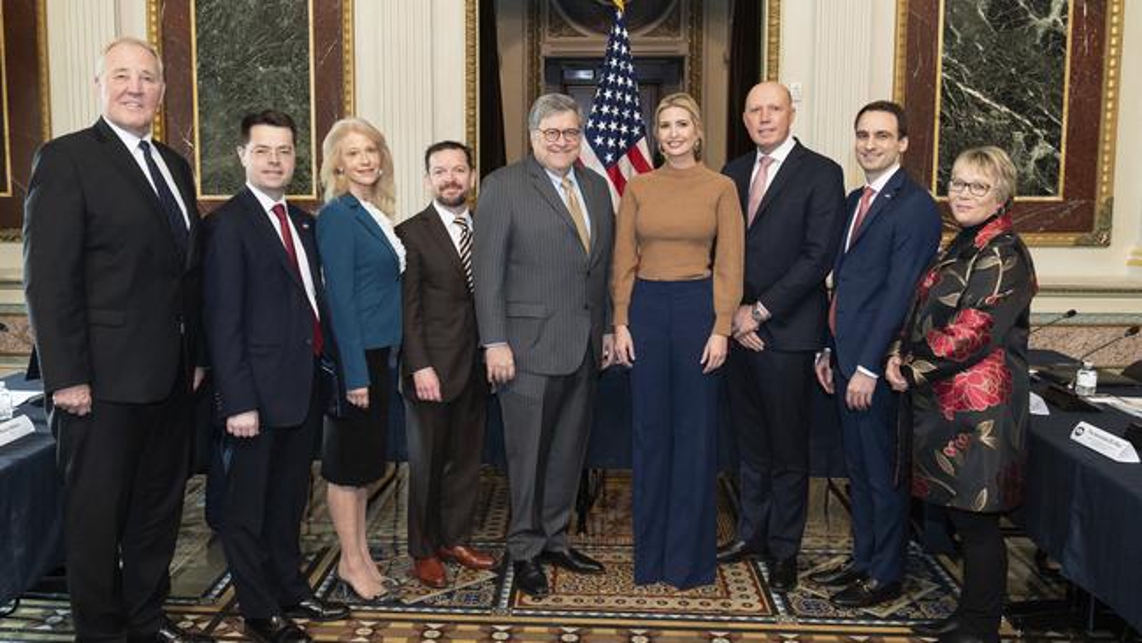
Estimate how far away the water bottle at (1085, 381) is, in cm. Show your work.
Endpoints: (1086, 362), (1086, 397)
Physical size ≈ 11.7 cm
Apparent size = 397 − 362 = 35 px
Focal length ≈ 940 px
Depth = focal length × physical size ÷ apparent size = 940 × 11.7 ÷ 35 = 314.2 cm
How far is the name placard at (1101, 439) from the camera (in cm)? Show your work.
Endpoints: (1072, 429), (1141, 461)
Physical size ≈ 20.4 cm
Apparent size = √((1141 − 1072)² + (461 − 429)²) = 76 px
Depth = focal length × physical size ÷ apparent size = 940 × 20.4 ÷ 76 = 252.3 cm
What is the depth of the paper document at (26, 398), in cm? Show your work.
Endpoints: (10, 396), (43, 396)
Physical size ≈ 11.0 cm
Apparent size = 43 − 10 = 33 px
Depth = focal length × physical size ÷ apparent size = 940 × 11.0 ÷ 33 = 313.3 cm
